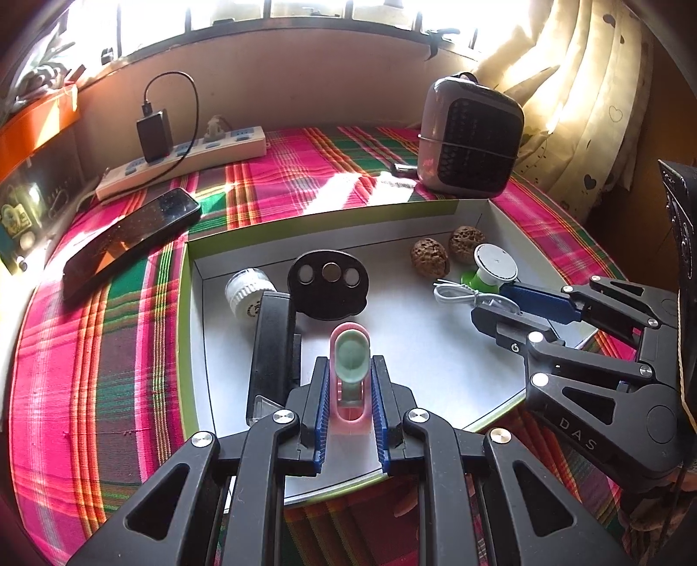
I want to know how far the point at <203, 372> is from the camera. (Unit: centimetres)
12
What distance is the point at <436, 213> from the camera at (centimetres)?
20
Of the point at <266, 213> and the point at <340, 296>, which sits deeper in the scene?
point at <266, 213>
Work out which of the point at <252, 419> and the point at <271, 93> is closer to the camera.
point at <252, 419>
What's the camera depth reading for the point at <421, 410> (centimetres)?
8
